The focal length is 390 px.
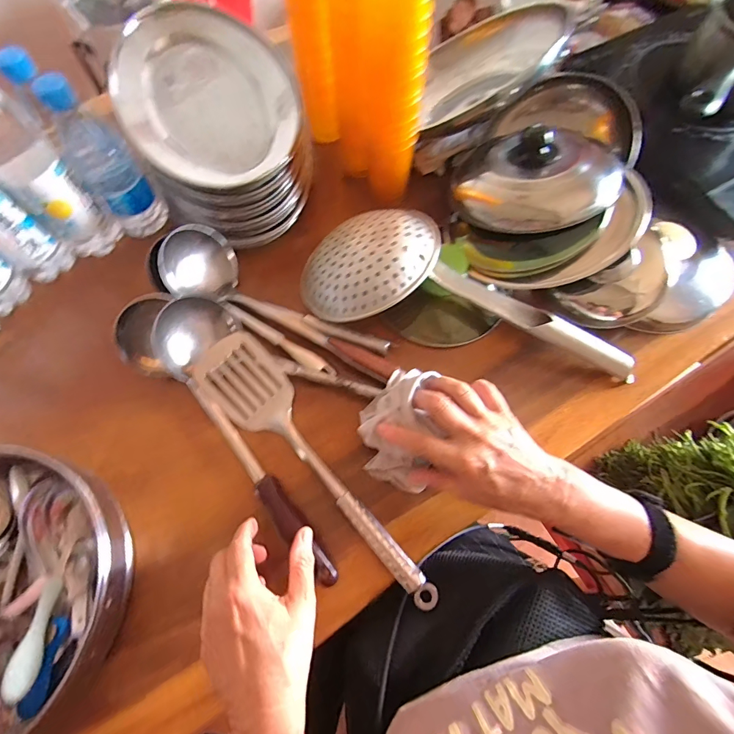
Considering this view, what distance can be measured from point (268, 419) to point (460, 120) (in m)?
0.45

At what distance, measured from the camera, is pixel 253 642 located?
273 mm

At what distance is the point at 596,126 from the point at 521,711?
552 millimetres

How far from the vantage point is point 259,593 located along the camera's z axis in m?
0.29

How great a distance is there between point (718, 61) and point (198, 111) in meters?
0.64

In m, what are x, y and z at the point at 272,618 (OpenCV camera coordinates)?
(-0.069, 0.184, 0.282)

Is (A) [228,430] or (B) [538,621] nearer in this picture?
(B) [538,621]

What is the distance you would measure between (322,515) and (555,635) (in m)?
0.23

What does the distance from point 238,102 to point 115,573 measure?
1.819 ft

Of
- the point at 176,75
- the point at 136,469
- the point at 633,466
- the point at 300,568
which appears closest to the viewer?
the point at 300,568

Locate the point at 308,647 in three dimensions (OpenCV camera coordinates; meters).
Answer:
(-0.044, 0.208, 0.287)

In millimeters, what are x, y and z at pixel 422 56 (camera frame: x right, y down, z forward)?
(53, -297, 370)

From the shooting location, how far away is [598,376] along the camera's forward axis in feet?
1.44

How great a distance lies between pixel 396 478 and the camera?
15.57 inches

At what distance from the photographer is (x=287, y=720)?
0.842 feet

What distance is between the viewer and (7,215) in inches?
16.31

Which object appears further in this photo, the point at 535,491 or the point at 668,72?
the point at 668,72

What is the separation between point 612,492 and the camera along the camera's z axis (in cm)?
34.9

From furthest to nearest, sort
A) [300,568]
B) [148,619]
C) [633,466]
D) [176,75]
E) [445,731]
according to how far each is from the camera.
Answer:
[633,466] > [176,75] > [148,619] > [300,568] > [445,731]

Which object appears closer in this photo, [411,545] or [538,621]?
[538,621]

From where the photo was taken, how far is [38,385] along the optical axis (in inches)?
19.89

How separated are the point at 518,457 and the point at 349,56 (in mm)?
437

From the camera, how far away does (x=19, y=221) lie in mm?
426
